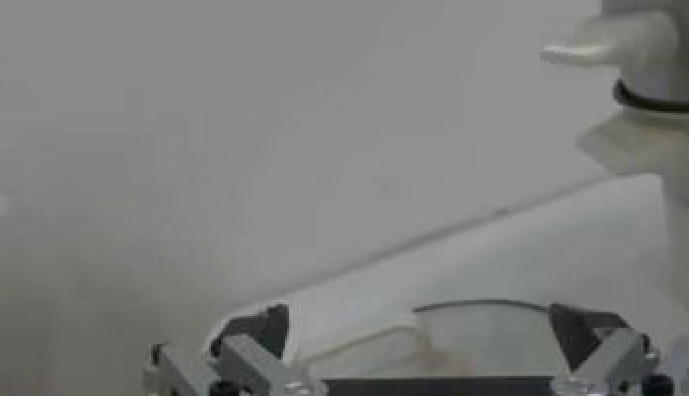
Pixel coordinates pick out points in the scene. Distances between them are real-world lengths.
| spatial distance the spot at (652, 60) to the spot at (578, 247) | 280 millimeters. |
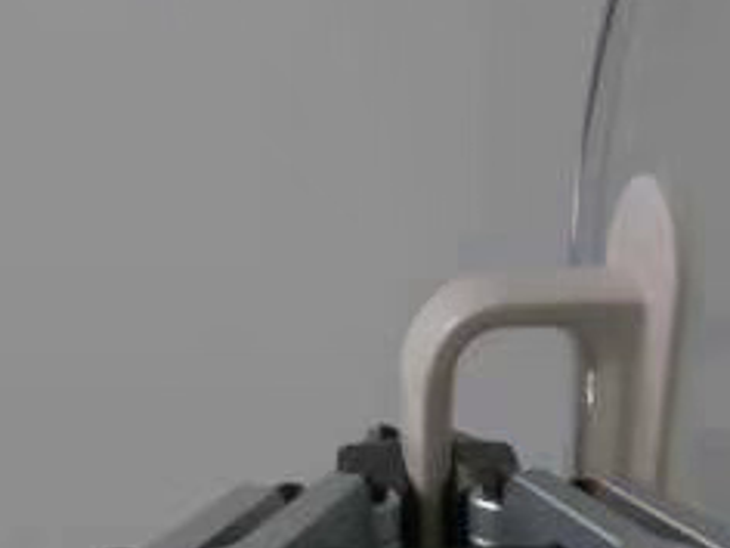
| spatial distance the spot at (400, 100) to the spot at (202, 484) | 290 millimeters. |
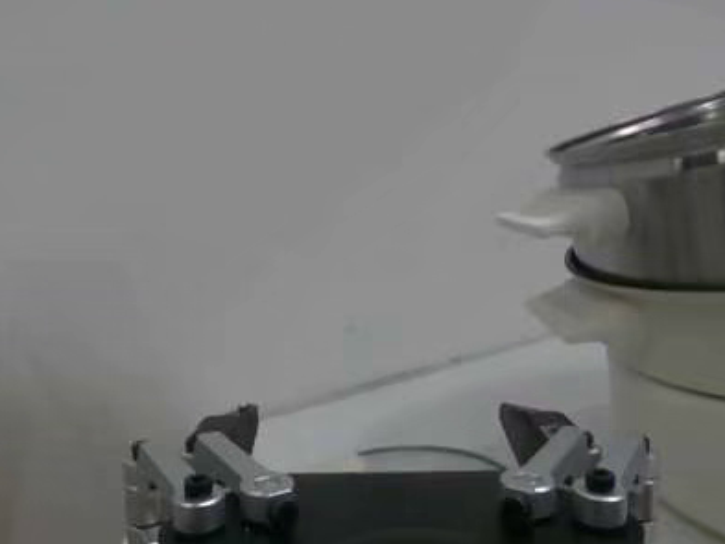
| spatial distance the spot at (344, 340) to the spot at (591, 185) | 419 millimeters. |
